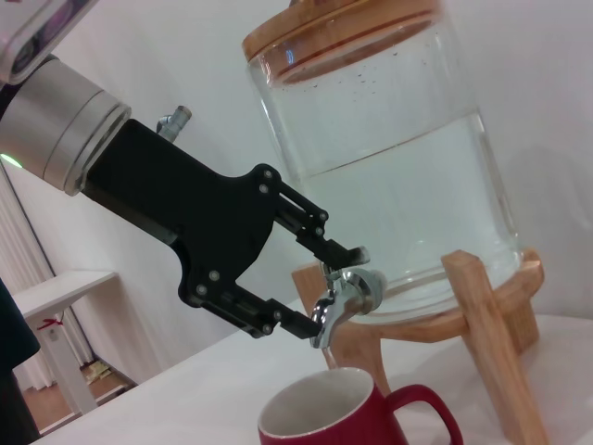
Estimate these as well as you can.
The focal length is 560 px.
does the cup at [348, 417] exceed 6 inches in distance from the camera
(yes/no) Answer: Yes
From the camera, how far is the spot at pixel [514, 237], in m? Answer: The camera is 0.412 meters from the spot at pixel [514, 237].
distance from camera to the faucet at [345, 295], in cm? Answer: About 39.6 centimeters from the camera.
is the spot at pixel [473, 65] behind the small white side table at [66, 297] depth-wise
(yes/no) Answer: No
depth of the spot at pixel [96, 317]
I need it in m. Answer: Close to 2.605 meters.
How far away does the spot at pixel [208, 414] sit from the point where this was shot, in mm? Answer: Roughly 636 millimeters from the viewpoint.
